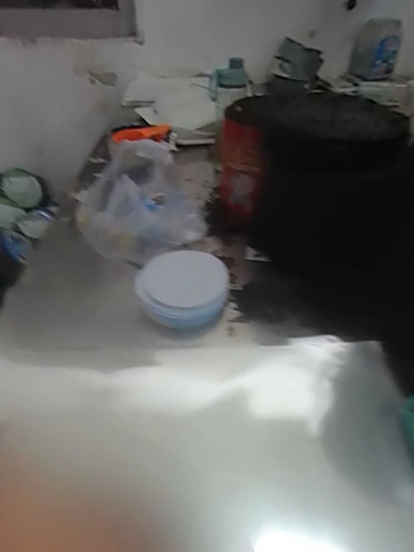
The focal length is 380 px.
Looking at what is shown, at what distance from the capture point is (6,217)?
1.253 meters

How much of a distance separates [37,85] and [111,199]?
1211mm

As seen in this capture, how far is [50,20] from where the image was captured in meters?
1.398

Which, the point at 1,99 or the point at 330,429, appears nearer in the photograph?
the point at 330,429

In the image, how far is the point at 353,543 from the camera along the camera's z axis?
0.355 metres

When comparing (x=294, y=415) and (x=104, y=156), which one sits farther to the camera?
(x=104, y=156)

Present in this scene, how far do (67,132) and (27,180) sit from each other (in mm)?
255

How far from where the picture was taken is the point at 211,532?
410 millimetres

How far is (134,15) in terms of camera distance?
1359 mm

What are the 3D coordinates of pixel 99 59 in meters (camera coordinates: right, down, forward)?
(-0.413, -0.827, 1.439)

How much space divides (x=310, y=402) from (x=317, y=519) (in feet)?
0.382

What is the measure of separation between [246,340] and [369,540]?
248 millimetres

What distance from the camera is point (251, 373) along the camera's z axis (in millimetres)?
494

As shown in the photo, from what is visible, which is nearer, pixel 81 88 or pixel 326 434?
pixel 326 434

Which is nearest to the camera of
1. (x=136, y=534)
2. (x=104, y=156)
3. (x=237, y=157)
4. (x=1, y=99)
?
(x=136, y=534)

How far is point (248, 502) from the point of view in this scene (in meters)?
0.422

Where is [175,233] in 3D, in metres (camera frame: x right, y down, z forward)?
(-0.055, -0.074, 0.653)

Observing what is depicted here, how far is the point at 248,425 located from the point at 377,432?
149mm

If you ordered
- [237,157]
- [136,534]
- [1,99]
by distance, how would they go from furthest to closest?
[1,99] → [237,157] → [136,534]

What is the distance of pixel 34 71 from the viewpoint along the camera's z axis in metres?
1.455

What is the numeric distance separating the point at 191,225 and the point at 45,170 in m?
1.155

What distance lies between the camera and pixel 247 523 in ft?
1.340

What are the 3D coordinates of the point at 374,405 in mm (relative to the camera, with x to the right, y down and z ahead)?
(188, 146, 424)
